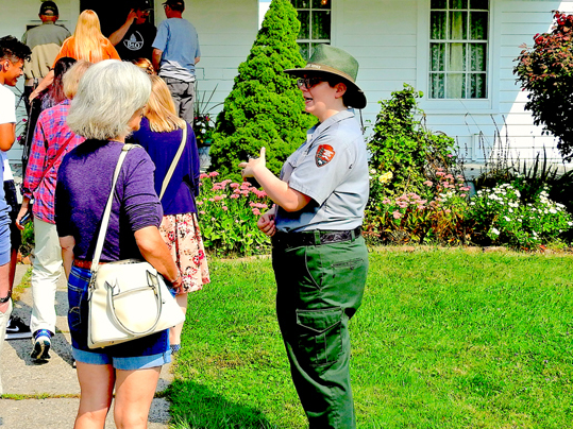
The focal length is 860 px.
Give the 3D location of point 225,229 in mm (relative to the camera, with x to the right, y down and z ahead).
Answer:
(-575, 144, 8140)

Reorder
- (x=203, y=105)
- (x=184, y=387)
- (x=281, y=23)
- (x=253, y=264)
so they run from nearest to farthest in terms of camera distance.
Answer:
1. (x=184, y=387)
2. (x=253, y=264)
3. (x=281, y=23)
4. (x=203, y=105)

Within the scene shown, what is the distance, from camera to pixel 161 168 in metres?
4.22

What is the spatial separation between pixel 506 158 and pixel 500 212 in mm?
2350

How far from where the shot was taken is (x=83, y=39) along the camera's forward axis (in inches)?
202

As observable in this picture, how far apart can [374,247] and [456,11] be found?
5023 mm

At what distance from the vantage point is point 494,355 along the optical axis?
18.4ft

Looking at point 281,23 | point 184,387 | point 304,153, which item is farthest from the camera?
point 281,23

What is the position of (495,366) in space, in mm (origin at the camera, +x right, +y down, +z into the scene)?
(1246, 909, 5391)

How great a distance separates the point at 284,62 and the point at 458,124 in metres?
3.80

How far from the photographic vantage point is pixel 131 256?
3.03 m

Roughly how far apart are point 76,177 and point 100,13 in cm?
914

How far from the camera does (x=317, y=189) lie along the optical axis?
3.49 metres

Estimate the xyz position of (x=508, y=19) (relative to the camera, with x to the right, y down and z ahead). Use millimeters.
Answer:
(3054, -2702, 12120)

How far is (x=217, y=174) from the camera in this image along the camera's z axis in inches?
347

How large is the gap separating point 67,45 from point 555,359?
364 cm

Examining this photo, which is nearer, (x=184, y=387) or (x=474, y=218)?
(x=184, y=387)

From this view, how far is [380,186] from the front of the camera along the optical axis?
28.9 ft

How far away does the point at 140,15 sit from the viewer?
34.2 feet

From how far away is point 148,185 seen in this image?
3.02 m

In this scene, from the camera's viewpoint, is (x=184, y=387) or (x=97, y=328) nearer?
(x=97, y=328)

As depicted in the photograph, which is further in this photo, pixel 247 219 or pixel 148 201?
pixel 247 219

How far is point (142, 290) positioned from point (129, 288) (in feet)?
0.16
